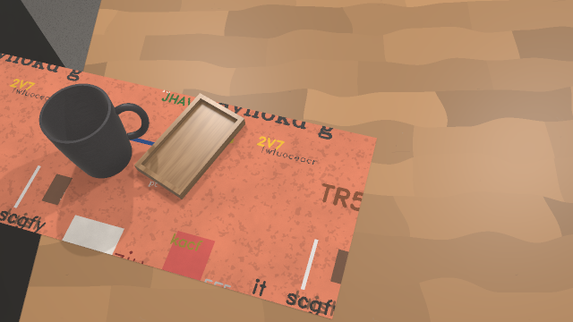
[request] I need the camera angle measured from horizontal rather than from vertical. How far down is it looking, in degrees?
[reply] 61
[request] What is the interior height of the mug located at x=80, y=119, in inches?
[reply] 4.1
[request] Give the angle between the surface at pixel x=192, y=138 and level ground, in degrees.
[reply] 0
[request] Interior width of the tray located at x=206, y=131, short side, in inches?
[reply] 2.6
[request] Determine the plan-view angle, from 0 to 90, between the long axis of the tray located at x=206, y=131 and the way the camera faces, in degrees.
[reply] 39
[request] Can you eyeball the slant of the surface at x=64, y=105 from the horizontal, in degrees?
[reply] 88
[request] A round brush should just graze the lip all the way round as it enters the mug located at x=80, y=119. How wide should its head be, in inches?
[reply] 3.2
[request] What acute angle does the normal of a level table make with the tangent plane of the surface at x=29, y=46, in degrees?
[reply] 0
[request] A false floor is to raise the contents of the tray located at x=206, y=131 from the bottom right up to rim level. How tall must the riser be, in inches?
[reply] 0.3
